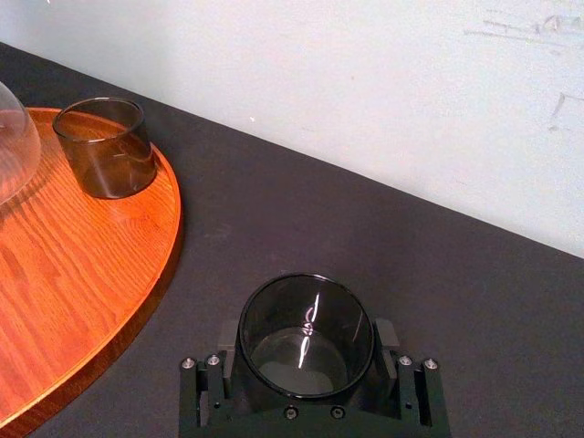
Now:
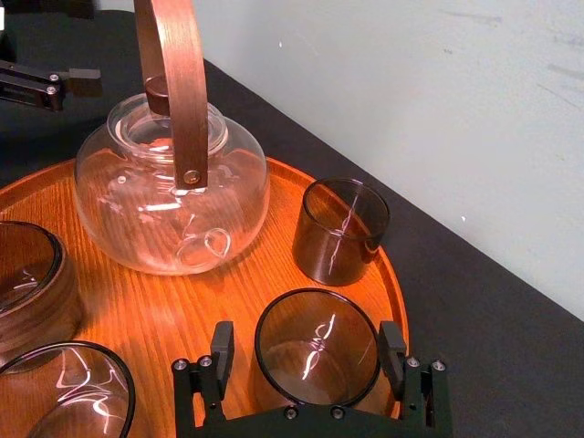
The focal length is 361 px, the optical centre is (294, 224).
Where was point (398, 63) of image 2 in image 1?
out of view
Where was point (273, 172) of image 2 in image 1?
hidden
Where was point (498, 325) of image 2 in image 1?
[279, 191]
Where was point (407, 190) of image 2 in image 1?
[203, 109]
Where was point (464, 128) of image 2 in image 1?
[213, 32]
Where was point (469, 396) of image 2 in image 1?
[246, 247]
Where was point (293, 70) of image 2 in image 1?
[67, 23]
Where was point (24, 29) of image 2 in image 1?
out of view
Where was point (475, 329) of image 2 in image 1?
[258, 199]
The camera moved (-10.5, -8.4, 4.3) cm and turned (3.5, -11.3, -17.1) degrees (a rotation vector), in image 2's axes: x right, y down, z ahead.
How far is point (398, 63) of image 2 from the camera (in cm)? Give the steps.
Match in image 1: out of view, so can't triangulate
Depth by eye ≈ 34.2 cm
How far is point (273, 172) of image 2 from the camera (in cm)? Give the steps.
Match in image 1: hidden, so can't triangulate
Depth by eye ≈ 37.0 cm
